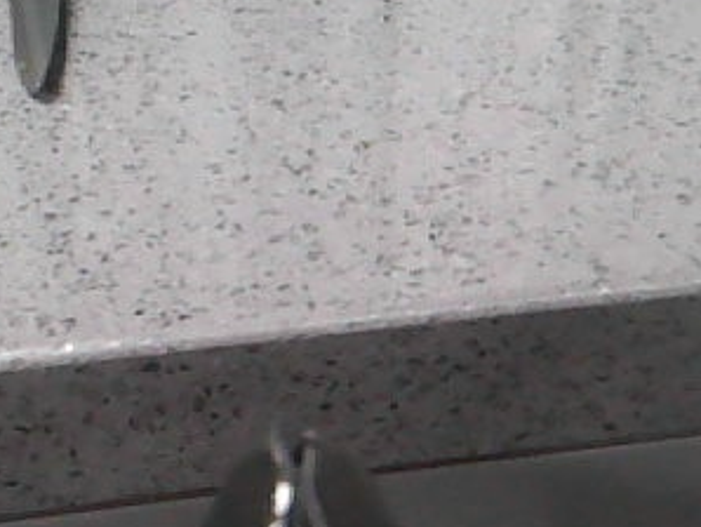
Query: Could you work out the distance between the surface at x=316, y=217 and the surface at x=513, y=158, in centimetres? A rough figure will do. Leave out the unit.
Result: 5
Query: Please identify which of the surface at x=15, y=410 and the surface at x=62, y=97 is nearest the camera.
Result: surface at x=15, y=410
Query: From where this photo was taken, how far away is the surface at x=316, y=217, in centimetres? A rough figure will do. Leave out the unit.
Result: 23
Query: Along the viewing direction, how far away is the surface at x=363, y=222, in centimetres? A rough figure will do. Leave out the unit.
Result: 23
Query: Measure the surface at x=15, y=410 to the surface at x=62, y=97, straight line. Report lengths in centimetres. A rough figure will do. Leave out the unit.
Result: 9
Query: From this vantage point, how far off is the surface at x=48, y=175, in centimetres? A rough figure will do. Leave out the unit.
Result: 24
Query: Report the depth value at the surface at x=513, y=158. Report lengths in centimetres. A rough figure will do. Leave out the unit.
Result: 24
